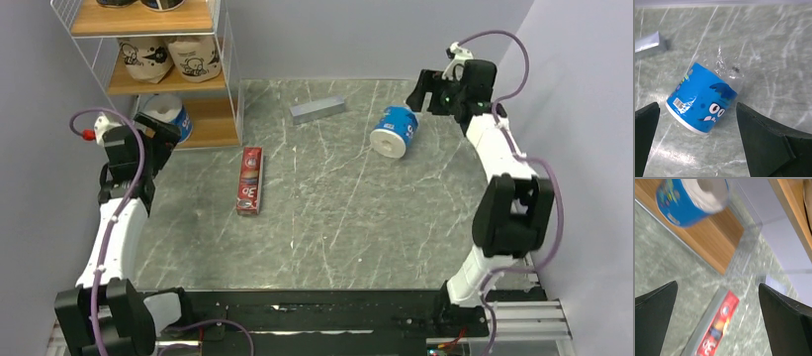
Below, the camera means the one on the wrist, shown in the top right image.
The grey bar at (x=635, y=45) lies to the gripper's left.
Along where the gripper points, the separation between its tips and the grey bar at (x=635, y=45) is 254 mm.
